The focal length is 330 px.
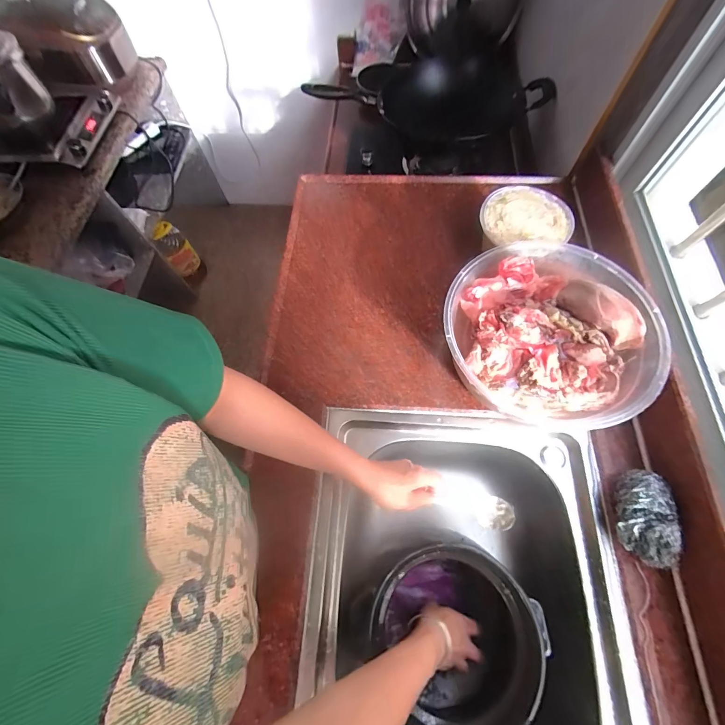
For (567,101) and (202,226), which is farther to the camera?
(202,226)

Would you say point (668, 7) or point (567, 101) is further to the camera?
point (567, 101)

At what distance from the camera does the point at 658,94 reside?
1.627 ft

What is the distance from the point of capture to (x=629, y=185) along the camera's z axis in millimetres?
588

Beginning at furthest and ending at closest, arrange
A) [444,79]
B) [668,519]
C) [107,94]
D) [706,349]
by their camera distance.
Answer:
1. [107,94]
2. [444,79]
3. [706,349]
4. [668,519]

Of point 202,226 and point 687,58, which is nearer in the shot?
point 687,58

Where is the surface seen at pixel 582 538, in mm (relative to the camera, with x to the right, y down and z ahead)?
(309, 246, 467)

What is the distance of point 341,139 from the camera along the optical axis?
1.036 meters

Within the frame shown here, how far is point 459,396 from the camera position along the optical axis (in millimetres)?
528

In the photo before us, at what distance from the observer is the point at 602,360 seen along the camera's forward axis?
0.454 m

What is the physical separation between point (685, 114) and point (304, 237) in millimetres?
637

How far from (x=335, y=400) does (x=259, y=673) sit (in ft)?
1.136

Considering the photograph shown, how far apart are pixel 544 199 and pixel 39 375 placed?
2.243ft

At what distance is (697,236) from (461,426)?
0.553 metres

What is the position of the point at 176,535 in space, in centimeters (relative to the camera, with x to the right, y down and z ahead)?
(-11.6, 10.8, 20.9)

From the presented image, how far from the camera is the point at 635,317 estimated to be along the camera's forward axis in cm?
44.0

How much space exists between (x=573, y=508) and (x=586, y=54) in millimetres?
1282

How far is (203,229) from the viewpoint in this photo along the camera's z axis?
1703 mm

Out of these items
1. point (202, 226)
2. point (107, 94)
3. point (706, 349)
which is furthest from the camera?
point (202, 226)

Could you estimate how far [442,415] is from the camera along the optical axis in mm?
525

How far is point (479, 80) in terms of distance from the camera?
83.5 cm

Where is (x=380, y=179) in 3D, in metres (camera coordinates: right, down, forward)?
(0.038, -0.393, 0.716)

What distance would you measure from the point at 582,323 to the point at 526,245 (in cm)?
14.7
